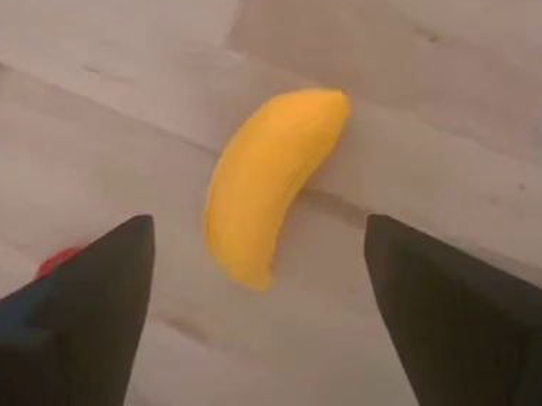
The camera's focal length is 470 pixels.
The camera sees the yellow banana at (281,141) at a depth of 186 mm.
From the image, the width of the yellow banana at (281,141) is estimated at 35 mm.
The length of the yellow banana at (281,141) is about 83 mm.
